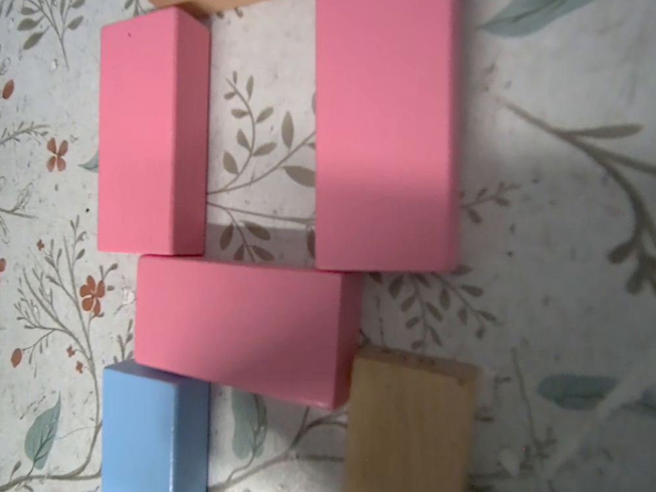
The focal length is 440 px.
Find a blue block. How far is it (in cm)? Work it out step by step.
Location: (155, 433)
Endpoints: (101, 486), (205, 488)
Apparent size = √((205 - 101)² + (488 - 486)²) = 104 px
Physical size ≈ 3.1 cm
Distance = focal length · physical size / apparent size = 440 · 3.1 / 104 = 13.1 cm
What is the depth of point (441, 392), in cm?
8.7
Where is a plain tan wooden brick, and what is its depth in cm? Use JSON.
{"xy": [410, 425], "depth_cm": 9.0}
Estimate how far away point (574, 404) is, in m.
0.089
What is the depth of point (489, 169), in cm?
9.5
